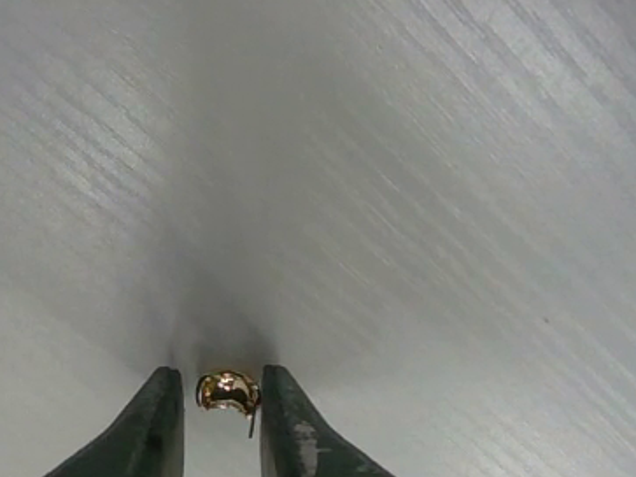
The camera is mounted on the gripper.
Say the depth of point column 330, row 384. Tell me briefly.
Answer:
The distance between the lens and point column 330, row 384 is 5.9 inches.
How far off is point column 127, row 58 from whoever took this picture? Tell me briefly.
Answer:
Point column 127, row 58 lies at roughly 4.8 inches from the camera.
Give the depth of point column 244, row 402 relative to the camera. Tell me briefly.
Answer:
In camera coordinates, point column 244, row 402 has a depth of 5.9 inches.
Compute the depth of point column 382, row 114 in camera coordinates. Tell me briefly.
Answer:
In this image, the depth of point column 382, row 114 is roughly 5.0 inches.
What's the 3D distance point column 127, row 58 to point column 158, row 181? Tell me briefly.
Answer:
distance from point column 127, row 58 to point column 158, row 181 is roughly 0.8 inches
